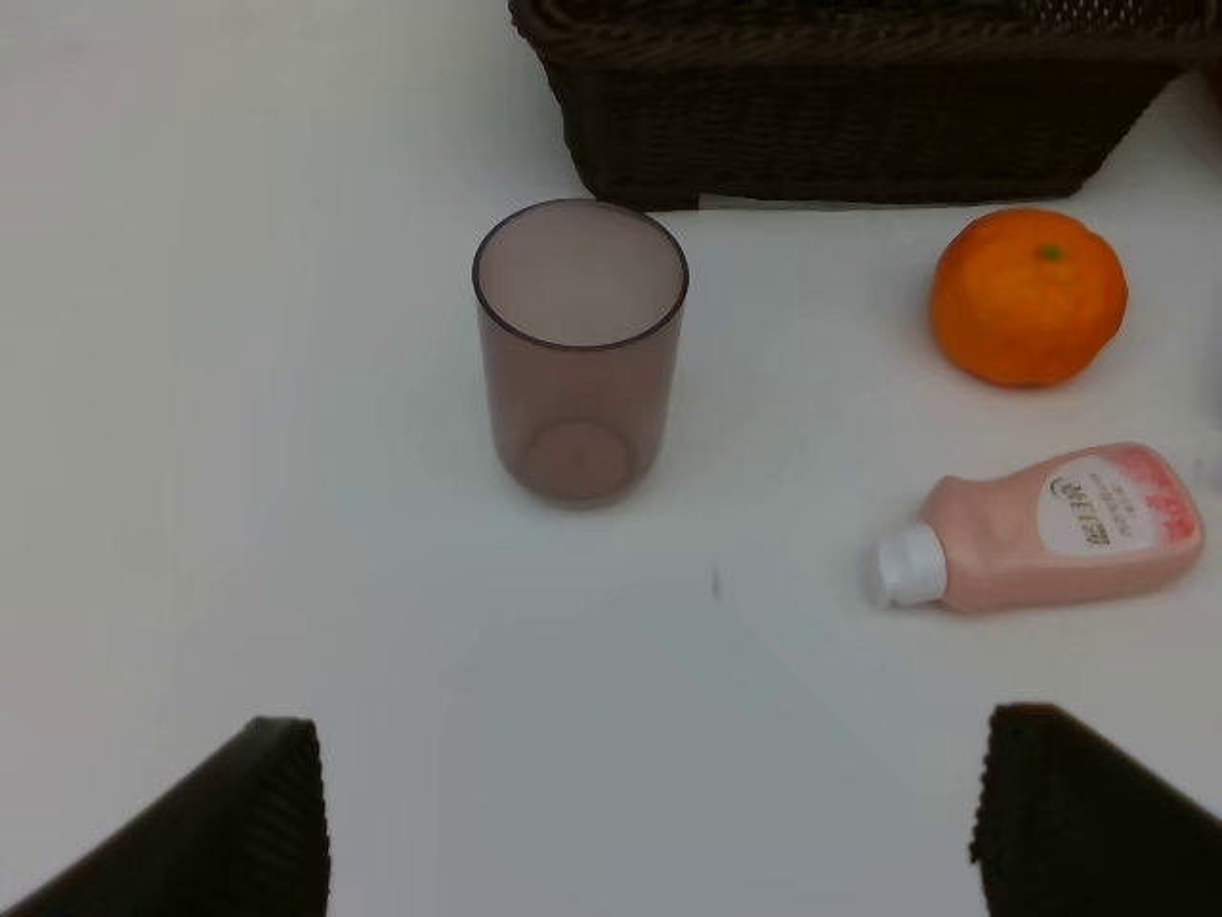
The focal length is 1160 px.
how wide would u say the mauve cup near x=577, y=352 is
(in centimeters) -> I'd put it at 7 cm.
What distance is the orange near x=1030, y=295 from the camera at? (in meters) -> Looks like 0.45 m.
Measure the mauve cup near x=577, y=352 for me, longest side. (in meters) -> 0.11 m or so.
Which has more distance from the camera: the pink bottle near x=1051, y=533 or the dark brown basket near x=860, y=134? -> The more distant is the dark brown basket.
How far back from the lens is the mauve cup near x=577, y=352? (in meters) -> It's roughly 0.36 m from the lens.
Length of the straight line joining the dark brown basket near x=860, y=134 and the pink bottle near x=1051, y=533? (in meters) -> Best guess: 0.20 m.
